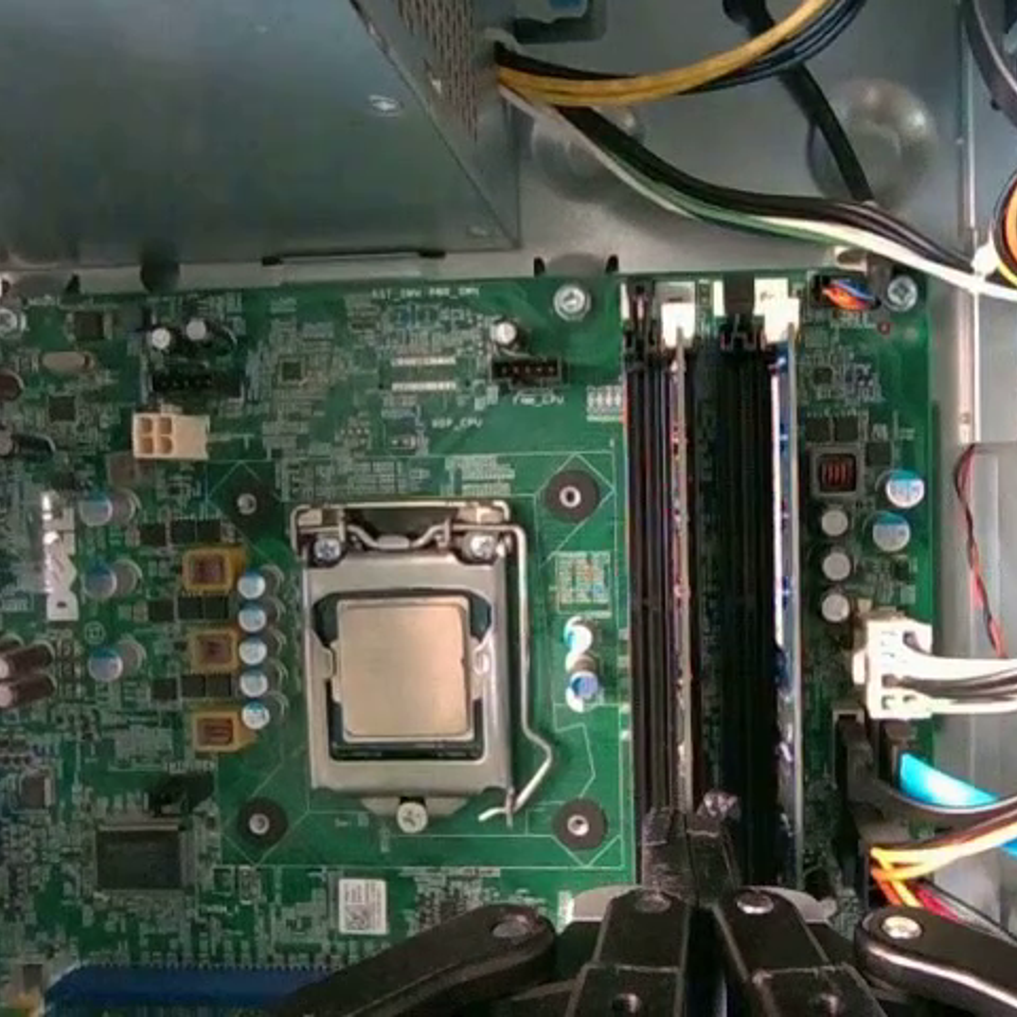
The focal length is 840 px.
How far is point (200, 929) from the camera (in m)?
0.197
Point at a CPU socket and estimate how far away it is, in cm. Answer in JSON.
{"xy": [412, 583], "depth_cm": 18.7}
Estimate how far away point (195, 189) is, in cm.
15.5
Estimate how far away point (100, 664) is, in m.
0.195
